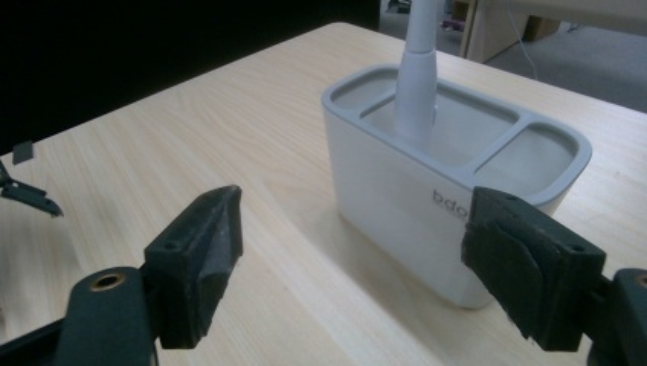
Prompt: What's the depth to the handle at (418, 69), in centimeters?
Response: 17.6 cm

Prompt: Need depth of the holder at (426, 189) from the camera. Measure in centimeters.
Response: 17.5 cm

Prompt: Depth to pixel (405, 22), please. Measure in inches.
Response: 80.5 in

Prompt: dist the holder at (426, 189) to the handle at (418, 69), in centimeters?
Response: 6.4 cm

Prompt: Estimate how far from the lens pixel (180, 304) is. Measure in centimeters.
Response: 6.7 cm

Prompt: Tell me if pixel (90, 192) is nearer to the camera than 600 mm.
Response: yes

